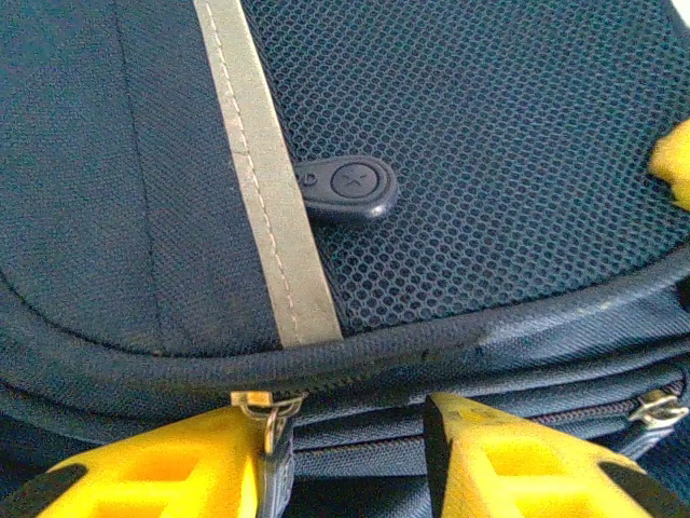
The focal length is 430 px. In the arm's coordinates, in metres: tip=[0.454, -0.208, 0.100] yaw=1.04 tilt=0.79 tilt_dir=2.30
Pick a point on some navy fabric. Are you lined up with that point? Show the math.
Navy fabric: pixel (127, 248)
Spot straight below the gripper: (344, 416)
Error right in the picture ≈ -0.046 m
Error up in the picture ≈ 0.030 m
Picture right, in the arm's axes = (cos(yaw), sin(yaw)) = (cos(1.04), sin(1.04)) = (0.506, 0.862)
Picture up, in the arm's axes = (-sin(yaw), cos(yaw)) = (-0.862, 0.506)
Move = error right × picture right + error up × picture up = -0.046 × (0.506, 0.862) + 0.030 × (-0.862, 0.506) = (-0.049, -0.024) m
Target = tip + move = (0.454, -0.208) + (-0.049, -0.024) = (0.405, -0.232) m
Length of the move = √((-0.049)² + (-0.024)²) = 0.055 m
Lined up (within 0.02 m)? 0.055 ≥ 0.02, so no
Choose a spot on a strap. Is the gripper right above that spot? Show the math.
Strap: pixel (293, 272)
Spot straight below the gripper: (344, 416)
Error right in the picture ≈ -0.017 m
Error up in the picture ≈ 0.025 m
Picture right, in the arm's axes = (cos(yaw), sin(yaw)) = (cos(1.04), sin(1.04)) = (0.506, 0.862)
Picture up, in the arm's axes = (-sin(yaw), cos(yaw)) = (-0.862, 0.506)
Move = error right × picture right + error up × picture up = -0.017 × (0.506, 0.862) + 0.025 × (-0.862, 0.506) = (-0.030, -0.002) m
Target = tip + move = (0.454, -0.208) + (-0.030, -0.002) = (0.424, -0.210) m
Length of the move = √((-0.030)² + (-0.002)²) = 0.030 m
Lined up (within 0.02 m)? 0.030 ≥ 0.02, so no
